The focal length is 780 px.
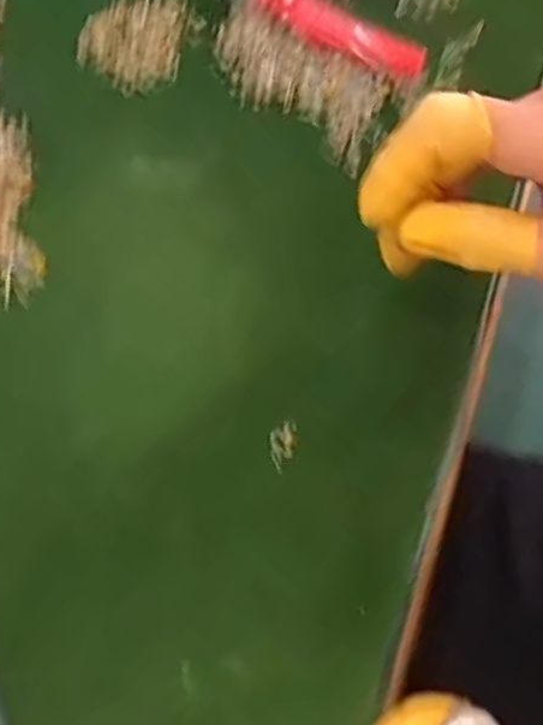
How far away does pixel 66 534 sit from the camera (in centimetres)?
31.0

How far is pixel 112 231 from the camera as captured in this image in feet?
1.14

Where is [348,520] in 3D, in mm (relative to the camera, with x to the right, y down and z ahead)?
(32, 64, 319)

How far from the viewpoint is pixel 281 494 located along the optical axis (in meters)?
0.32

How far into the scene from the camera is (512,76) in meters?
0.56

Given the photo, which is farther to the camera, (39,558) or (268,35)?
(268,35)

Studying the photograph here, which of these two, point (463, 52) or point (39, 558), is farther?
point (463, 52)

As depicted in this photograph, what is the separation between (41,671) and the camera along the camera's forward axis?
0.29 meters

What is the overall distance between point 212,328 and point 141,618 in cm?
11.8

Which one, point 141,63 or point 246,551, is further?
point 141,63

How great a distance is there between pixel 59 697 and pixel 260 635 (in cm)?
7.5

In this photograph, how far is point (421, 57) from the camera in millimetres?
372

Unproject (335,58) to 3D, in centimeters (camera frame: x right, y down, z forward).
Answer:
(3.2, -14.9, 37.3)

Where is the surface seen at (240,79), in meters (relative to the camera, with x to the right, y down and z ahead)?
(-0.015, -0.139, 0.376)

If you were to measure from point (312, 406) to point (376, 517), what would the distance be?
0.05 metres

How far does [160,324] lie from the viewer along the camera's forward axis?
1.096ft

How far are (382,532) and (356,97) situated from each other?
0.20 metres

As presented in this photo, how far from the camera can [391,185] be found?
24.7cm

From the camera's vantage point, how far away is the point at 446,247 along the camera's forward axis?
0.25m

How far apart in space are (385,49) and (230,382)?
18.5cm
